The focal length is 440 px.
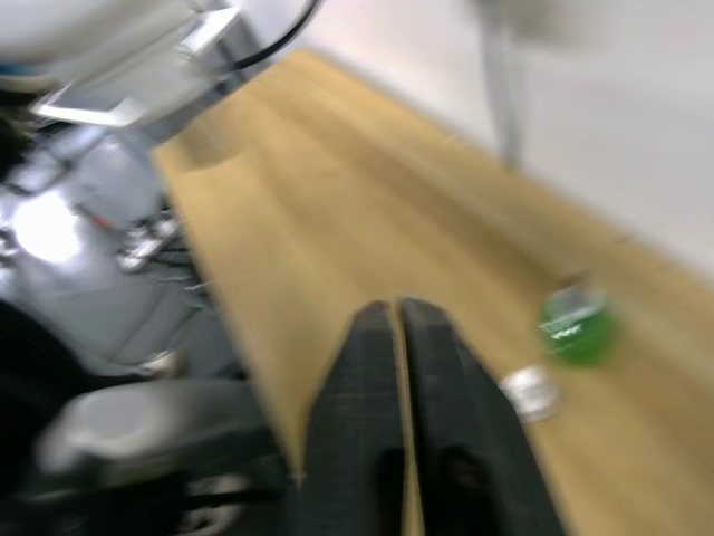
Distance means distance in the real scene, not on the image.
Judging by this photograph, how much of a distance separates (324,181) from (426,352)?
404mm

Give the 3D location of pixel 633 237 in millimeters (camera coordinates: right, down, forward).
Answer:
(205, -22, 317)

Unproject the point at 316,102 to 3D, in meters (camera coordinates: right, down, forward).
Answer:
(-0.049, -0.211, 0.558)

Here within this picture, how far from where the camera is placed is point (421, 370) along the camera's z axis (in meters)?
0.07

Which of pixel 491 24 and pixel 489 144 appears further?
pixel 489 144

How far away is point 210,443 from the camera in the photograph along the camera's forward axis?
44.5cm

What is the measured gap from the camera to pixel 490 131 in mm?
409

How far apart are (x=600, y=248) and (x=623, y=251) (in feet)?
0.05

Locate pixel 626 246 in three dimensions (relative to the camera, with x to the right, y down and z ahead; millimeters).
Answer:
(197, -15, 313)

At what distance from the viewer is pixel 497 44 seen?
0.32 meters

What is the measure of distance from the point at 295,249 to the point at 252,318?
0.08m

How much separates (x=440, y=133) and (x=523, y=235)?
15.3 centimetres

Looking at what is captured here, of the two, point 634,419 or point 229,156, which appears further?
point 229,156

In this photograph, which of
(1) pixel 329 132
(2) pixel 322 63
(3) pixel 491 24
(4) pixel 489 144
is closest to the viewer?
(3) pixel 491 24

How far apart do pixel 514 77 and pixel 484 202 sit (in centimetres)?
10.0

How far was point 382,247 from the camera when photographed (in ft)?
1.27

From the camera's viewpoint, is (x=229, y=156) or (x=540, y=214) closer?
(x=540, y=214)

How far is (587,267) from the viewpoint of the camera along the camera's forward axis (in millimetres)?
313

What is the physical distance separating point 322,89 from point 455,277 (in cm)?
35.1

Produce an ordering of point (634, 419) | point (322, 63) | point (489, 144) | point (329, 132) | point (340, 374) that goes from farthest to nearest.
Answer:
point (322, 63)
point (329, 132)
point (489, 144)
point (634, 419)
point (340, 374)

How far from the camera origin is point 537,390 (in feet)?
0.90

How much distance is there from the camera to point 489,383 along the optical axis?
0.07 meters

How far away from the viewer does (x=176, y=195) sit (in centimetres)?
55.2
